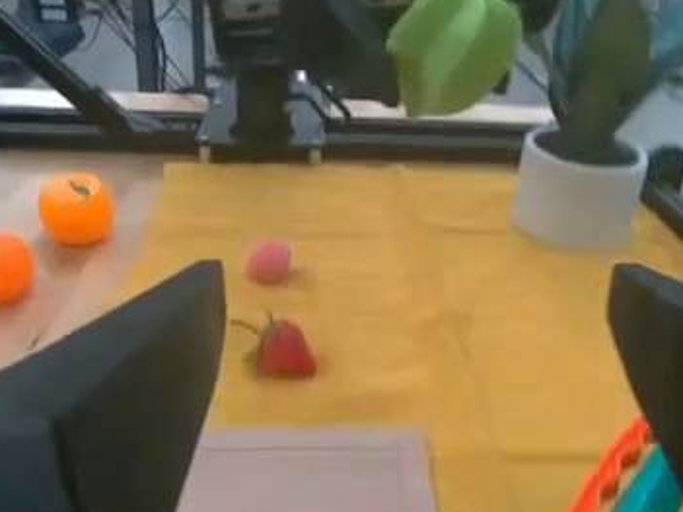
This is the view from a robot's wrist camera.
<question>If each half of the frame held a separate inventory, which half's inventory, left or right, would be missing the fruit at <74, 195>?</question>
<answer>right</answer>
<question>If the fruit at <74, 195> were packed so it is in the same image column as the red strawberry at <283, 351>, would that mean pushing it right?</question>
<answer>yes</answer>
